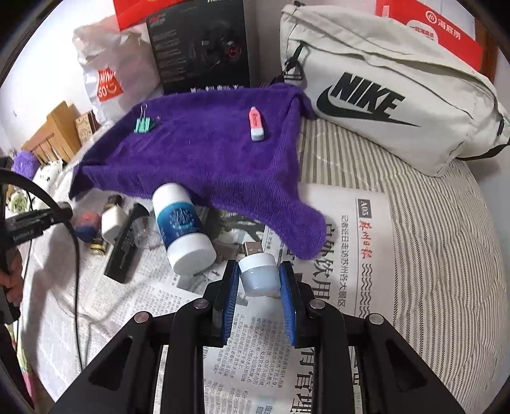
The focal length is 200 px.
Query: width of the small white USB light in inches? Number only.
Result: 0.9
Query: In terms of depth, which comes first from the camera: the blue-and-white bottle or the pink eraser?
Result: blue-and-white bottle
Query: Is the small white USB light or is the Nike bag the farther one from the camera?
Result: Nike bag
